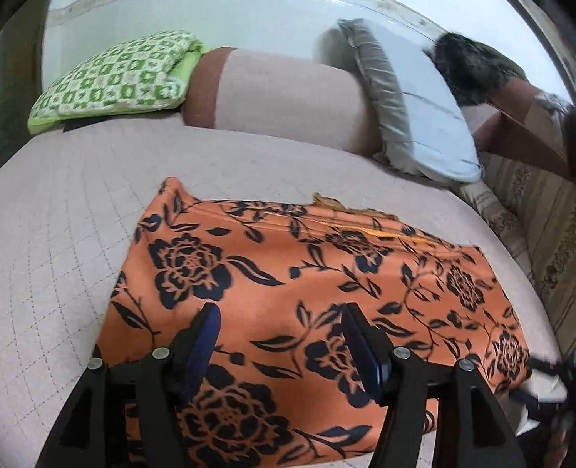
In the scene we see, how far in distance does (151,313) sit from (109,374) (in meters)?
0.12

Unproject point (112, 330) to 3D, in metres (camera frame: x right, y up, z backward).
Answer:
(-0.136, -0.073, -0.136)

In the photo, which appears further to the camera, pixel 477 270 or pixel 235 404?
pixel 477 270

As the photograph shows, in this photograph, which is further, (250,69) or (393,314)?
(250,69)

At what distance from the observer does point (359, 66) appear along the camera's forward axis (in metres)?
0.54

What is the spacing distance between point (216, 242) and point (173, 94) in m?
0.45

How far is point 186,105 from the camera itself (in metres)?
0.52

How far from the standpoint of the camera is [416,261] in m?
0.27

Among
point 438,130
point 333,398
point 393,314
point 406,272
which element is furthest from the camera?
point 438,130

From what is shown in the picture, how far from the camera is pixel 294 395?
5.54 inches

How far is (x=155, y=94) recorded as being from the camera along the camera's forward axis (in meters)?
0.42

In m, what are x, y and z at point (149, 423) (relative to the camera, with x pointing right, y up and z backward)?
(-0.037, -0.050, -0.040)

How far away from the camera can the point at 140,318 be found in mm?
156

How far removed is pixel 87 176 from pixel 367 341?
0.46 m

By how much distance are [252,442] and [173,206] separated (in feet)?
0.81

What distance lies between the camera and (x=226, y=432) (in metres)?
0.11

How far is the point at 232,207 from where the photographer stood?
279mm

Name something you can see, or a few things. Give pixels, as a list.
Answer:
- quilted bed (69,231)
